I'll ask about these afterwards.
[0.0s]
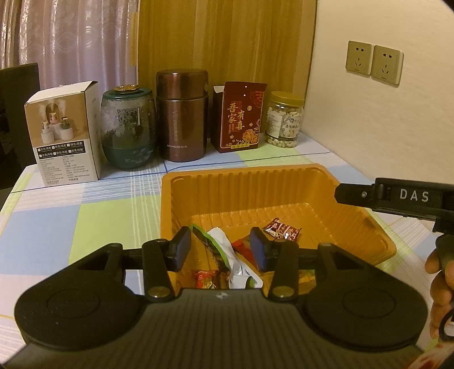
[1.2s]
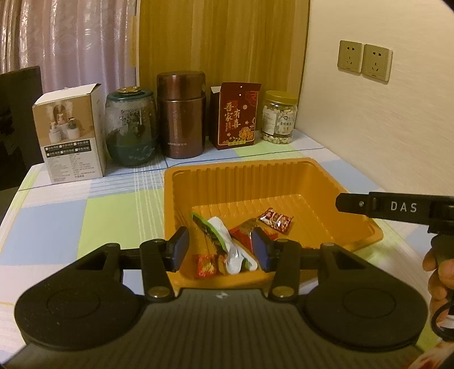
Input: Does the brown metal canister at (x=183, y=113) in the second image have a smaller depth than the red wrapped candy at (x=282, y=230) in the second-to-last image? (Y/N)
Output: N
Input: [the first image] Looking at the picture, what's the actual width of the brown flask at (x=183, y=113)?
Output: 4.2in
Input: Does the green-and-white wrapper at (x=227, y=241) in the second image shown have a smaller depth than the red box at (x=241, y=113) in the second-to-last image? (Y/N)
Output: Y
